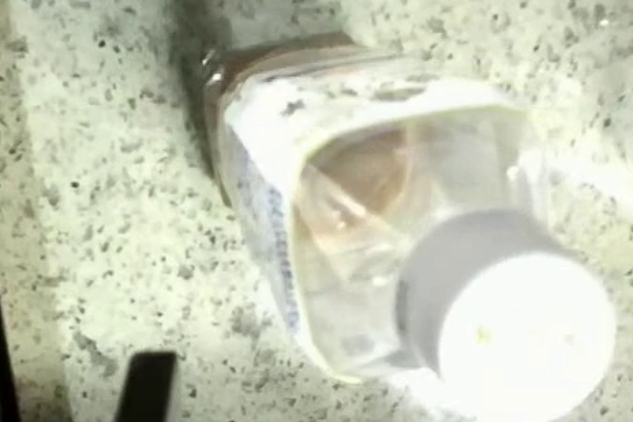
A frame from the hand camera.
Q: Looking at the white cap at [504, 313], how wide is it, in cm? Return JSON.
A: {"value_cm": 3.6}
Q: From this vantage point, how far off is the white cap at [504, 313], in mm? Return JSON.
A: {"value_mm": 155}
